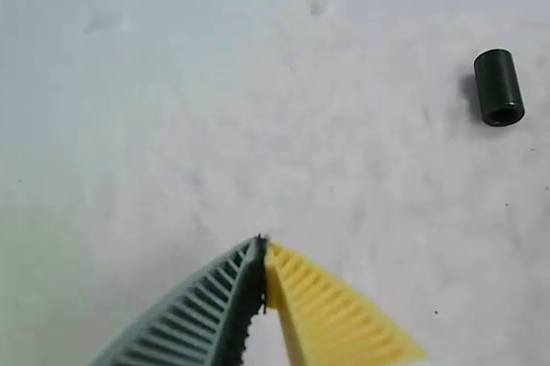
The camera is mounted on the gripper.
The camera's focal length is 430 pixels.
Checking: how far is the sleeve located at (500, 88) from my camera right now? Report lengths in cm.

That's 19.8cm.

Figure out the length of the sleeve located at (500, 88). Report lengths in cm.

Approximately 3.8cm.

